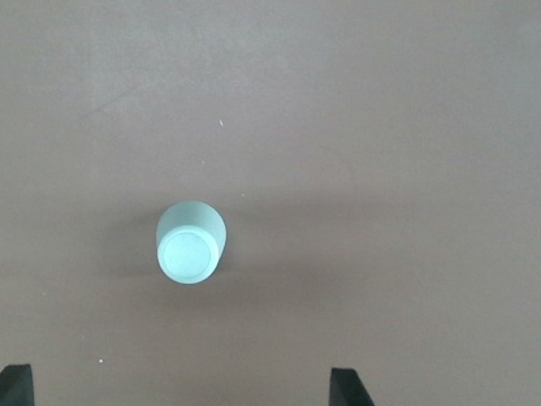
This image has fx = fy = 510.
(1) What is the distance that the fingertips are from the light blue cup? Measure in millimeters. Tell me briefly.
Solution: It measures 298 millimeters.
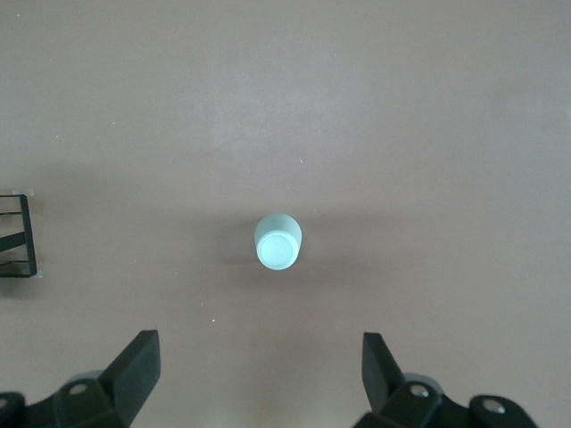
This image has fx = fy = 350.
(2) What is the distance that the fingertips are from the light blue cup? Measure in millimeters. Tell me briefly.
Solution: It measures 301 millimeters.
